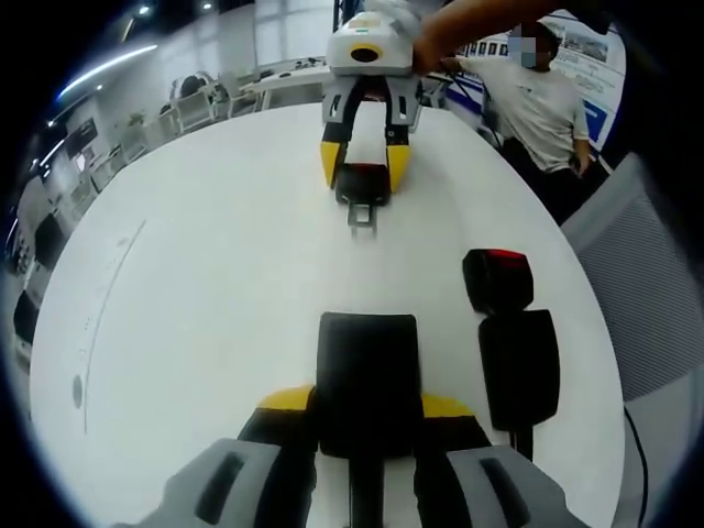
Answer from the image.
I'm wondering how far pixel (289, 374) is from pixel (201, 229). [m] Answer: Around 0.177 meters
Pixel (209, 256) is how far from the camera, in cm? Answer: Around 17.4 centimeters
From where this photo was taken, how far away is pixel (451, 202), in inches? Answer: Around 8.8 inches
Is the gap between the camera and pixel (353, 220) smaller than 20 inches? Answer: Yes
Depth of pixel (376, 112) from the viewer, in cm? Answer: Around 40.9 centimeters
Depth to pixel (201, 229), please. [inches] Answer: Around 7.6 inches
